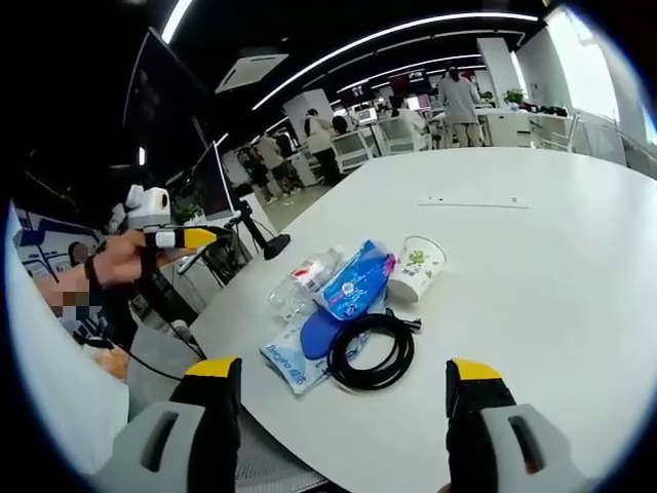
Checking: how far is the spot at (303,302) from my camera right now? Roughly is fine. Answer in a sentence.
Answer:
In this image, the depth of the spot at (303,302) is roughly 38 cm.
Checking: how far is the spot at (275,278) from my camera right now? Roughly is fine. Answer in a sentence.
Answer:
In this image, the depth of the spot at (275,278) is roughly 51 cm.
Checking: how far is the spot at (365,197) from my camera right now? Roughly is fine. Answer in a sentence.
Answer:
In this image, the depth of the spot at (365,197) is roughly 69 cm.
